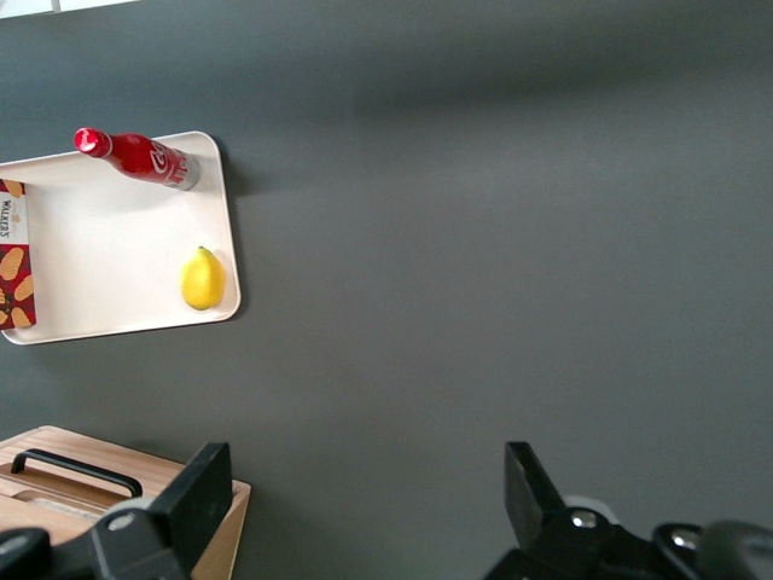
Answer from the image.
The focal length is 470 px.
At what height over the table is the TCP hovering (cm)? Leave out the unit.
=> 48.8
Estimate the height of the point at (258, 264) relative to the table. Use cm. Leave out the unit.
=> 0.0
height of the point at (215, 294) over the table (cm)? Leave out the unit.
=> 2.8
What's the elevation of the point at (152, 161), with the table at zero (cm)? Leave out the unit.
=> 11.0
